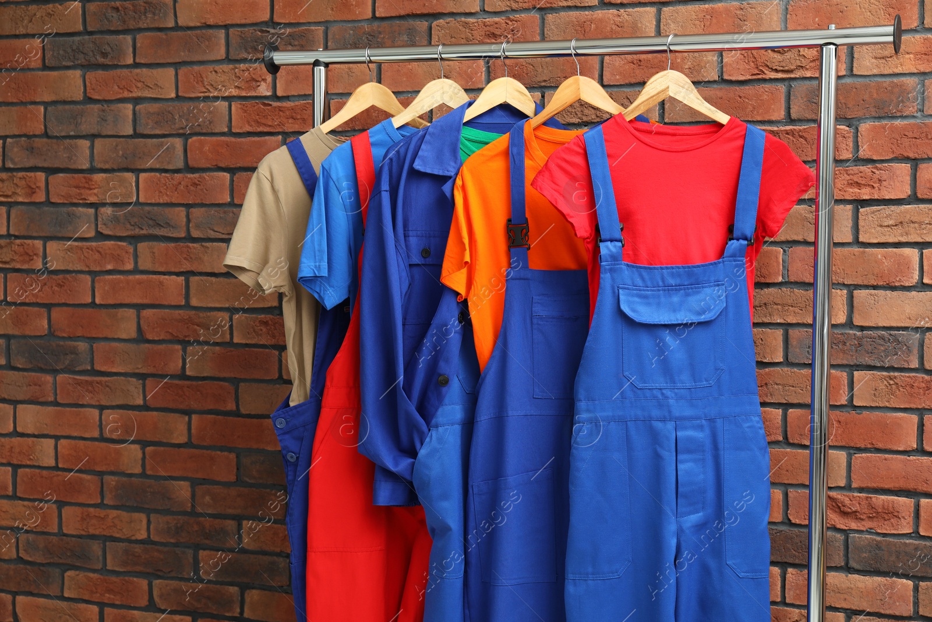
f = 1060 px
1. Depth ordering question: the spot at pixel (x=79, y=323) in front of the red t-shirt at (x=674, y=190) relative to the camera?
no
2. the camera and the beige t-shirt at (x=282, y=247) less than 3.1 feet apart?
no
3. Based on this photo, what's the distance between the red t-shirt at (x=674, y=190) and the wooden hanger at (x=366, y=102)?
2.2 feet
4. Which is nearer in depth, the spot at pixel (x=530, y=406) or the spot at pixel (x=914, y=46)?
the spot at pixel (x=530, y=406)
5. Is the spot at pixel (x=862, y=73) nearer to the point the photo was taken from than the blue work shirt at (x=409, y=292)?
no
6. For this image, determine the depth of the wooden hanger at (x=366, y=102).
7.0 feet
